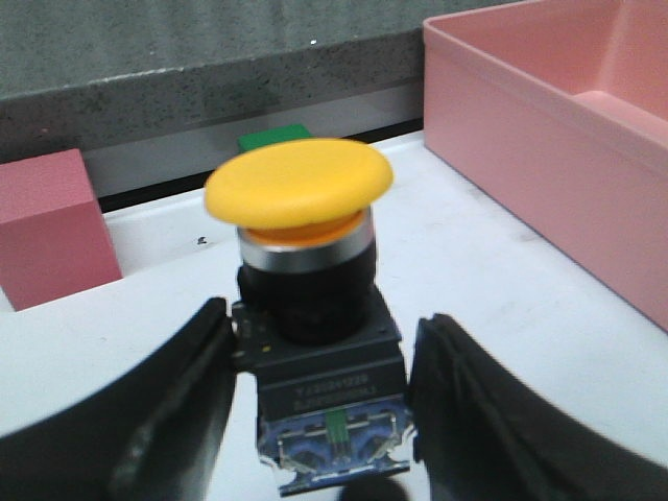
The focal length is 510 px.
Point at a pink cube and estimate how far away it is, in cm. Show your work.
Pixel: (56, 251)
Opposite edges: (23, 160), (65, 294)
Apparent size = √((65 - 23)² + (294 - 160)²) = 140 px
True size ≈ 8.1 cm
Distance from the camera = focal length × true size / apparent size = 510 × 8.1 / 140 = 29.5 cm
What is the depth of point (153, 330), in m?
0.281
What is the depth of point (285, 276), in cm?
10.2
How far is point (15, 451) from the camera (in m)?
0.064
